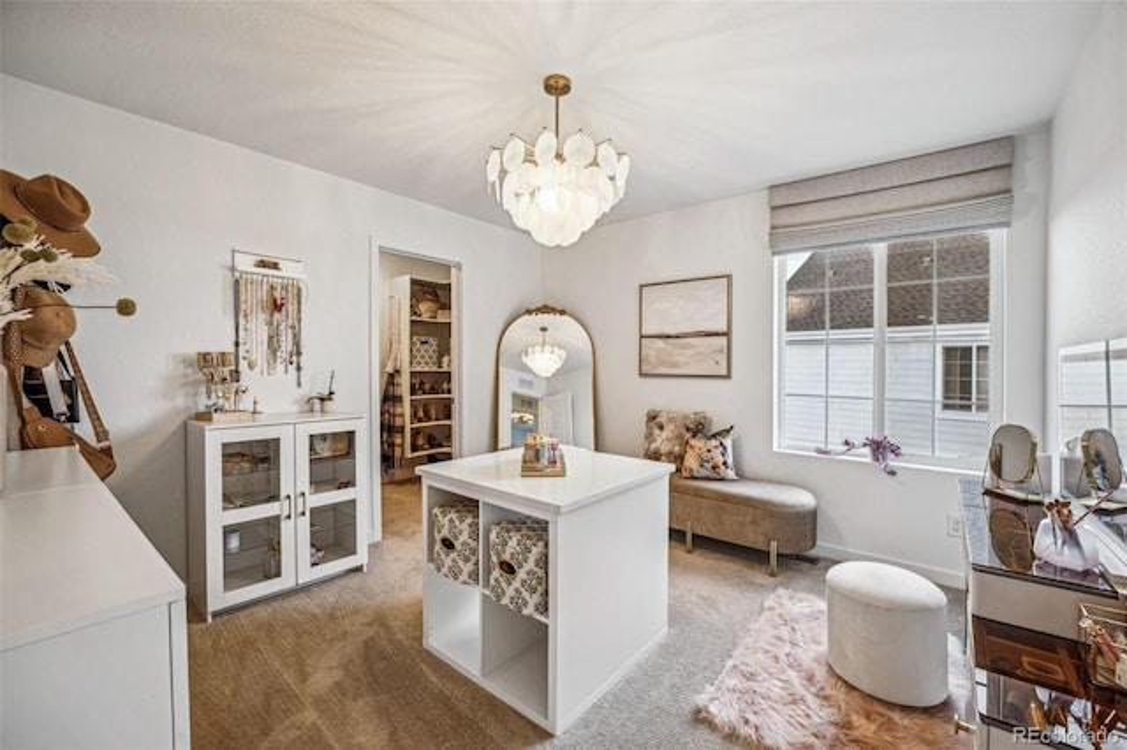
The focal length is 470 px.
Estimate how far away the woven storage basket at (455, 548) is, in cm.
196.8
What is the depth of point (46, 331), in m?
1.715
